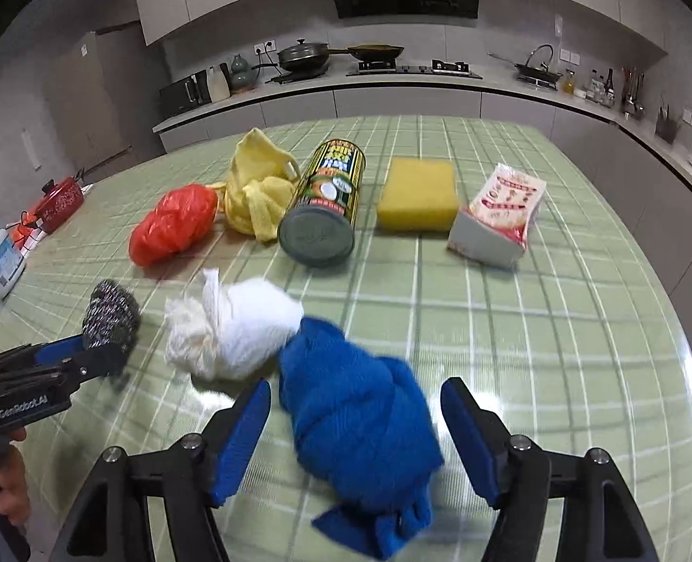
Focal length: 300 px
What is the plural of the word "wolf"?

The plural of "wolf" is "wolves".

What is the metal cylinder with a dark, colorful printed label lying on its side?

A can

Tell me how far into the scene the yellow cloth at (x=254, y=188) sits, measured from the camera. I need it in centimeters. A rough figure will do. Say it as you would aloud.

twenty-three centimetres

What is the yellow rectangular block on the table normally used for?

Cleaning or scrubbing

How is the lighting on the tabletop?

The tabletop is brightly lit, with some shiny reflections on its surface.

